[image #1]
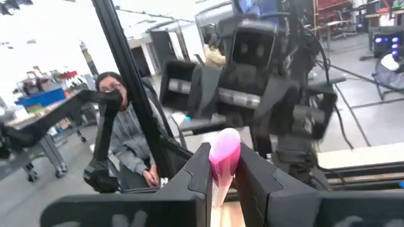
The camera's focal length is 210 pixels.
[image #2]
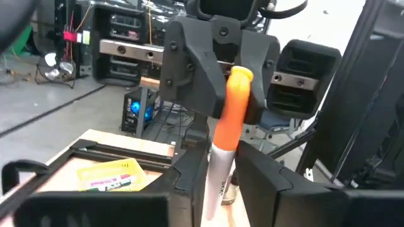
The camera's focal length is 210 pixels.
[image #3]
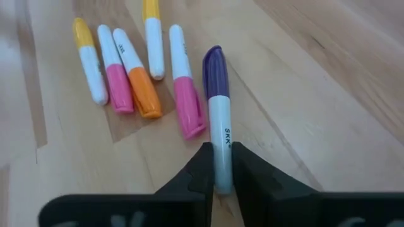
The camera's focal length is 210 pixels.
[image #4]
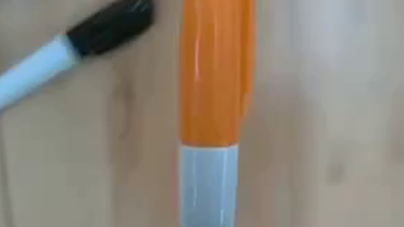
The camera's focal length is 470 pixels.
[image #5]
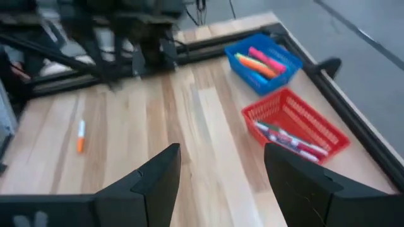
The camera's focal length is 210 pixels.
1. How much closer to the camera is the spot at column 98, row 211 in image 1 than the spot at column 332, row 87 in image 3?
0.08 m
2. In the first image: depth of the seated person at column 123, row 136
1.26 m
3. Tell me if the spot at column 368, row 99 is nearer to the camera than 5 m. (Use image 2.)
yes
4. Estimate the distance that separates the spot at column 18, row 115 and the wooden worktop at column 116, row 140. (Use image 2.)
2.56 m
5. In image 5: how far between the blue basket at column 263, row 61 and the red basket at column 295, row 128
0.19 m
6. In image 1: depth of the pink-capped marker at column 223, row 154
0.08 m
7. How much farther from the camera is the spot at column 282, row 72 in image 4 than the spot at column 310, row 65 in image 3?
0.07 m
